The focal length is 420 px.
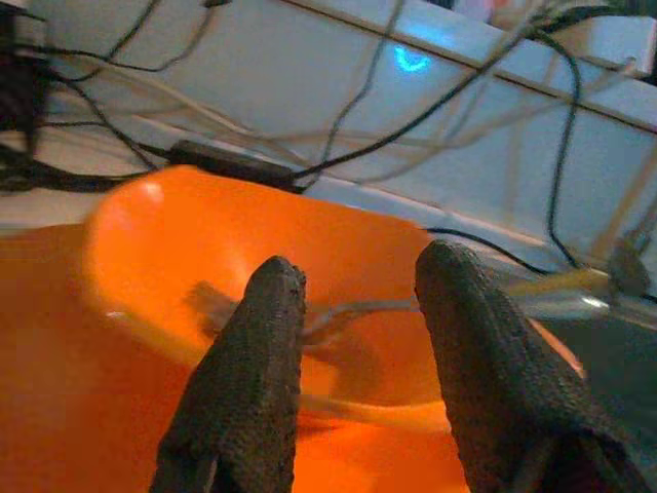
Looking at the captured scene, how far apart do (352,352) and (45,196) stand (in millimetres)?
265

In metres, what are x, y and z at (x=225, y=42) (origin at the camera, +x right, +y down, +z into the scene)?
(-0.113, -0.220, 0.435)

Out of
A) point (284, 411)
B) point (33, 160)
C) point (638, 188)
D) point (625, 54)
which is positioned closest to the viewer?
point (284, 411)

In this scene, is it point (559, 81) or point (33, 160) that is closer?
point (33, 160)

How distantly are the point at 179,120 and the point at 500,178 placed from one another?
0.379 meters

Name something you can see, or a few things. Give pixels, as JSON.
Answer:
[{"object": "utensil", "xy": [382, 305]}, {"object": "orange plate", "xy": [62, 338]}]

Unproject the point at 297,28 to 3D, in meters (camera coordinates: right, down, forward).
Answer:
(-0.036, -0.231, 0.429)

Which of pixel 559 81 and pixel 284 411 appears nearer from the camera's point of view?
pixel 284 411

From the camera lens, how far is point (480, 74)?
40.5cm

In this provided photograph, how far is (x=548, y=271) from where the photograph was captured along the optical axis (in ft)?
1.706

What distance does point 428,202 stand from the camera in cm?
51.2

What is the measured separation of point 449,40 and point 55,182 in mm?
387

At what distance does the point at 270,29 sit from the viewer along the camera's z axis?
1.410ft

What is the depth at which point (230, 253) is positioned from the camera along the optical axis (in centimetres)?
23.7

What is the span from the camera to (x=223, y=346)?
6.9 cm

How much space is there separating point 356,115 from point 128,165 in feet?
0.798

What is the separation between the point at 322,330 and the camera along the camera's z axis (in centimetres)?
22.8

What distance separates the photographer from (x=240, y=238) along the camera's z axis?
0.796 ft
